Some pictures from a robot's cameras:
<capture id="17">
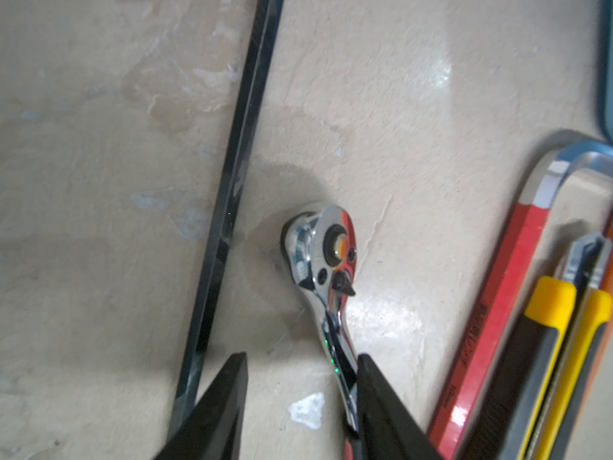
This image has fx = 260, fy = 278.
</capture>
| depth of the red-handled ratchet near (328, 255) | 0.08 m |
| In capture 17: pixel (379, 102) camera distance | 0.10 m |
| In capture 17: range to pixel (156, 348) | 0.10 m |
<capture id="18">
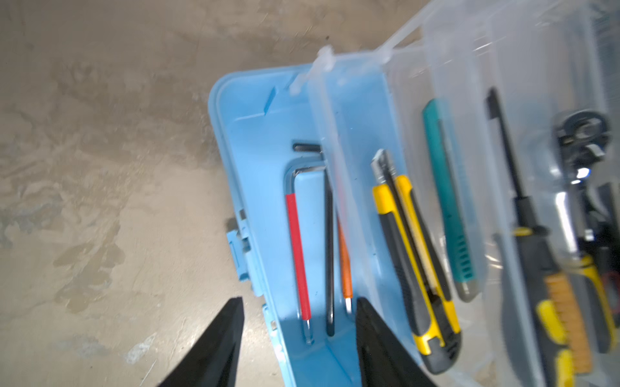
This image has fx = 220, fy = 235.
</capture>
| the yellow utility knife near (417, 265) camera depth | 0.16 m |
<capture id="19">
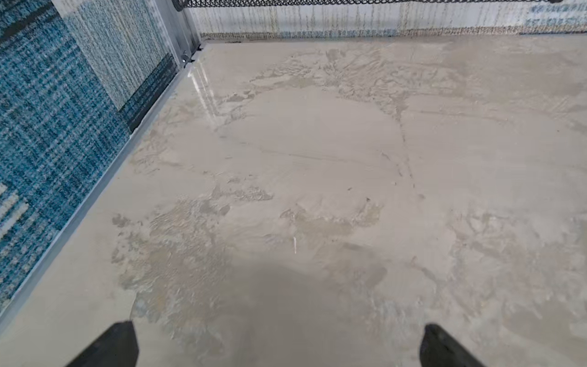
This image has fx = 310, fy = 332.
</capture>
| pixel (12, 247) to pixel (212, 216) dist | 0.20 m |
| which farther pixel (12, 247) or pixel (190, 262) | Pixel (12, 247) |
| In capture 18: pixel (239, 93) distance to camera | 0.18 m |
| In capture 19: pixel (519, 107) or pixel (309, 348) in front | Pixel (309, 348) |
